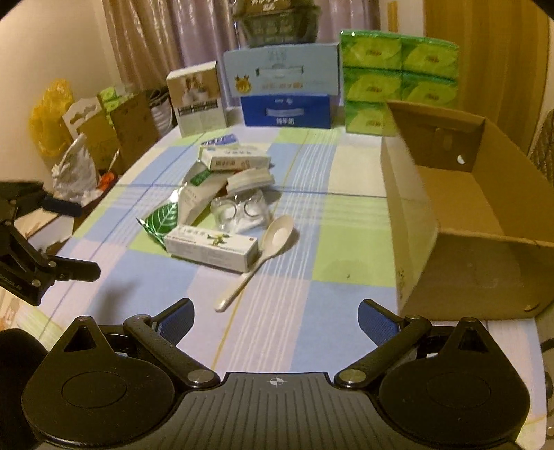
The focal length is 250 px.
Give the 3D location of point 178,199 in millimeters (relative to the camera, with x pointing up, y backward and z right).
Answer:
(62, -371, -148)

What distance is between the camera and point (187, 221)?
14.81 inches

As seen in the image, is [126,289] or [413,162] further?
[126,289]

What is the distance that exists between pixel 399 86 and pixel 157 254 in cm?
56.4

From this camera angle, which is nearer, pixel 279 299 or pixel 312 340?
pixel 312 340

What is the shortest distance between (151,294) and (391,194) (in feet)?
1.152

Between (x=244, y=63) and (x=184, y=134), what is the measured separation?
0.257 metres

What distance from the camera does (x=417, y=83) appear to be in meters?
0.413

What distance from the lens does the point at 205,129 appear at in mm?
642

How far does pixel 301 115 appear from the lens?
1.885 feet

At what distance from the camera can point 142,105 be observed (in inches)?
46.69

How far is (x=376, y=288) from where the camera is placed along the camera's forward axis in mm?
277

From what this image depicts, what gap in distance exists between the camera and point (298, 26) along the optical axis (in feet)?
1.383

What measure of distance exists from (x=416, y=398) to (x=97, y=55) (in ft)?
7.649

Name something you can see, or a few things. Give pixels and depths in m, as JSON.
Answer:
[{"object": "white lid", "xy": [249, 179], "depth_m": 0.374}, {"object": "white plastic spoon", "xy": [265, 254], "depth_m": 0.330}, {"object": "white medicine box", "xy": [211, 247], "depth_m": 0.306}, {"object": "white product box", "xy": [197, 100], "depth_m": 0.578}, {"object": "green leaf-print foil pouch", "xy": [162, 218], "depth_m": 0.366}, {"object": "checked tablecloth", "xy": [312, 311], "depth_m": 0.268}]

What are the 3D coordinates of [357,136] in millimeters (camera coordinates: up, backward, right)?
(237, -542, 185)

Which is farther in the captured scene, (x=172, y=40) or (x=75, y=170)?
(x=172, y=40)

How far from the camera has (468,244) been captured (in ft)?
0.503
